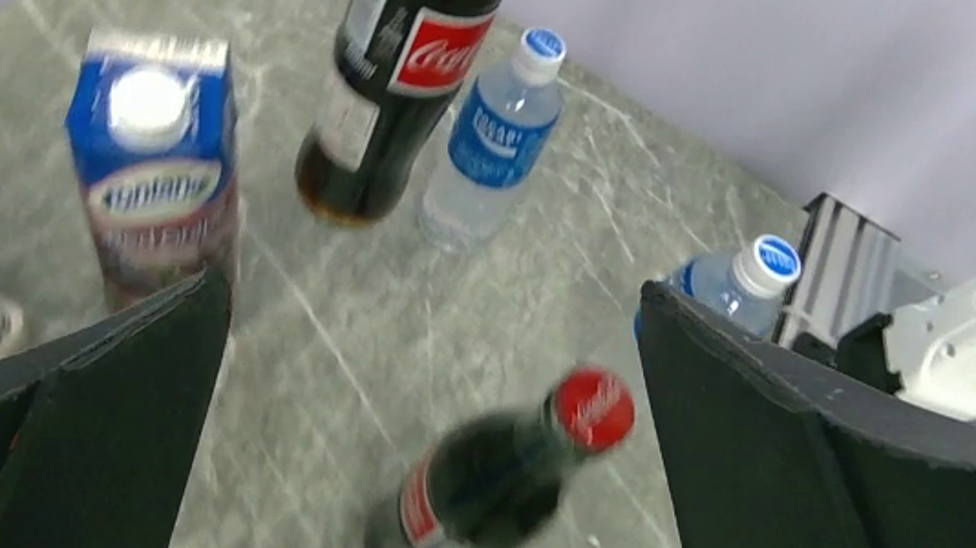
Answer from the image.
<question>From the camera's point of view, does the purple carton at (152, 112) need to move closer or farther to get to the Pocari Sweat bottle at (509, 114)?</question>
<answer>farther</answer>
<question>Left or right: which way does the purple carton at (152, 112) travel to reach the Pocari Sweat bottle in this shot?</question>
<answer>right</answer>
